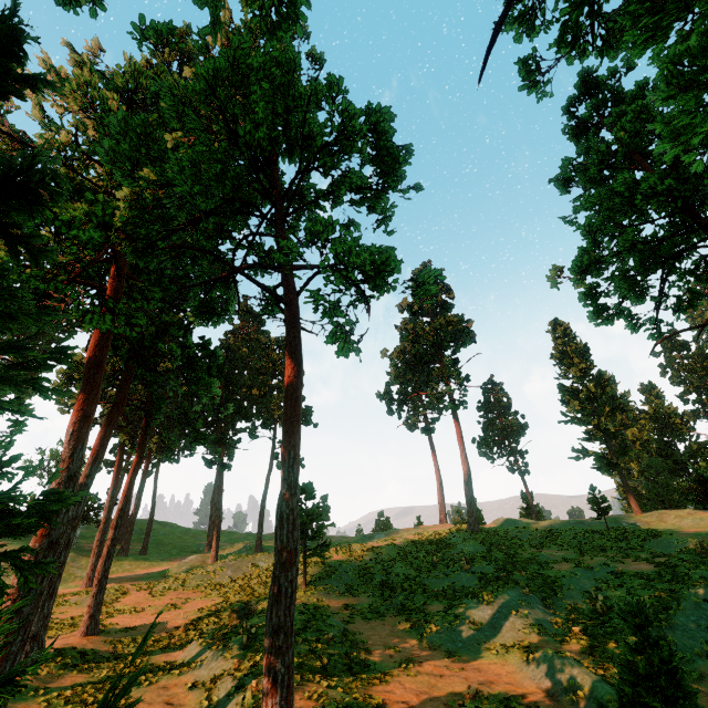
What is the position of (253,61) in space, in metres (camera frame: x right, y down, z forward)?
(-2.00, -5.84, 7.07)

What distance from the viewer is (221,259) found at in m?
8.37

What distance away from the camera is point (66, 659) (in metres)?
13.6

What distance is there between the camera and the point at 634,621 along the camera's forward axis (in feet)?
26.1

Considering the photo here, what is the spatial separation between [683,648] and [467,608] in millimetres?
7728

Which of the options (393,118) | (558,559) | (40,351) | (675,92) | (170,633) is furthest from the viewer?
(40,351)

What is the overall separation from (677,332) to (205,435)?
2280cm

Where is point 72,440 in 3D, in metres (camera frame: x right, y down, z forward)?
(-8.66, 2.67, 10.88)

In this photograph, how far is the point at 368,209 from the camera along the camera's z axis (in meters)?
12.1

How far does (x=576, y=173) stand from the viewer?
16281mm

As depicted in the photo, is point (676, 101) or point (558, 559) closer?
point (676, 101)

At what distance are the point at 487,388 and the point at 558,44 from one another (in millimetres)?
54949

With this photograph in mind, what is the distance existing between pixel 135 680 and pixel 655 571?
2548 centimetres

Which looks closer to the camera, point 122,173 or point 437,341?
point 122,173

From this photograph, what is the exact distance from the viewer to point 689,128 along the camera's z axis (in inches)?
207

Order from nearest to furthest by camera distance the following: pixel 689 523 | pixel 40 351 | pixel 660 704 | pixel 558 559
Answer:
pixel 660 704 < pixel 558 559 < pixel 689 523 < pixel 40 351

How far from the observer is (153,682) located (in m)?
12.5

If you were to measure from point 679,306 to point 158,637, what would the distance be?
92.1 ft

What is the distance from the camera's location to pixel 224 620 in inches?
721

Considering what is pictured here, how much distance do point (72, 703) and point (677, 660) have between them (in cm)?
1665

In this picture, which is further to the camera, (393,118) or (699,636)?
(699,636)

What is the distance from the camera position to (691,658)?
496 inches

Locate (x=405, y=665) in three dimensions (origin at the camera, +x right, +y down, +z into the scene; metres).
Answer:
(1.87, 11.31, 12.85)
